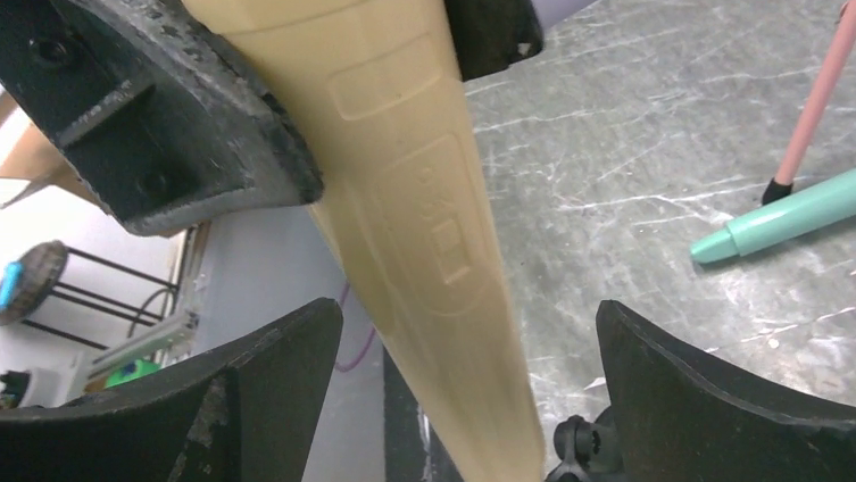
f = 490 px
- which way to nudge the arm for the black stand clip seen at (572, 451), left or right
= right
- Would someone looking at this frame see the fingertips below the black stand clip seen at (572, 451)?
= no
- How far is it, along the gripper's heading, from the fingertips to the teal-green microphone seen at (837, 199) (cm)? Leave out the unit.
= 18.9
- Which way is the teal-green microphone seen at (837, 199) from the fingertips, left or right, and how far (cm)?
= right: 27.5
